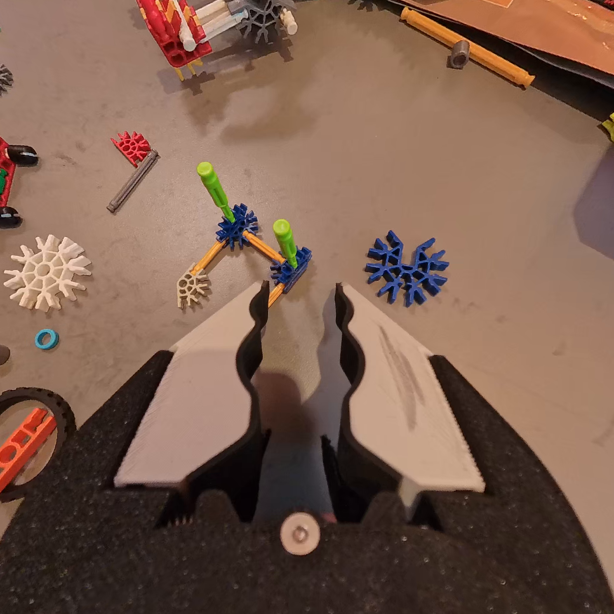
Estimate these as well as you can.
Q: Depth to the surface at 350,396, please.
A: I'd say 8.0 cm.
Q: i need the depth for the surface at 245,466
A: Looks like 6.9 cm.
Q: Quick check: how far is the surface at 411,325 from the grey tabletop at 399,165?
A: Straight line: 8.7 cm.
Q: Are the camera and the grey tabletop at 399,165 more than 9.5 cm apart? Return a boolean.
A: True
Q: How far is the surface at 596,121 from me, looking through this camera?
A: Approximately 18.7 cm.
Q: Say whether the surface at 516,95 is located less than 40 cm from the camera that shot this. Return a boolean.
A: True
